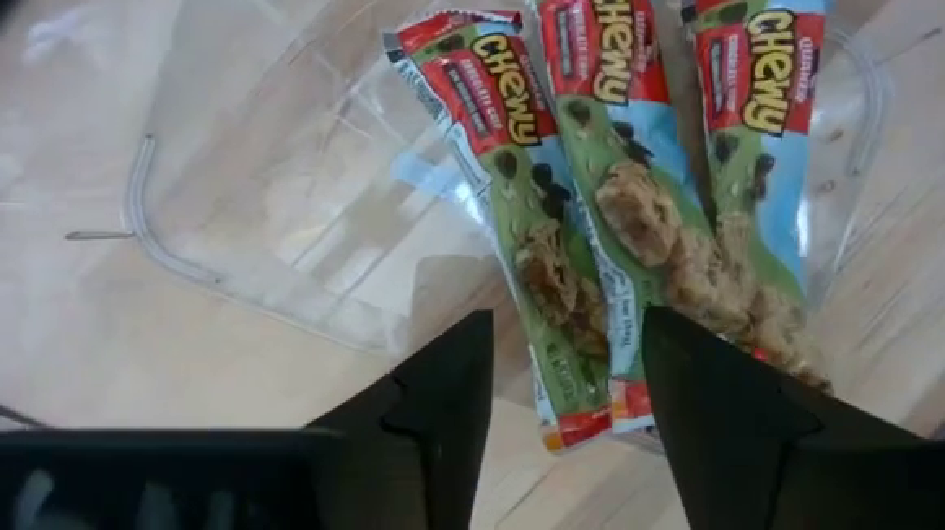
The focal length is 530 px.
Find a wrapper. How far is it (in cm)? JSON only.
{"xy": [457, 52], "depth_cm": 14.0}
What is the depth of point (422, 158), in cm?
17.2
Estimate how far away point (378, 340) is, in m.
0.17
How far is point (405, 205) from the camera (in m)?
0.17
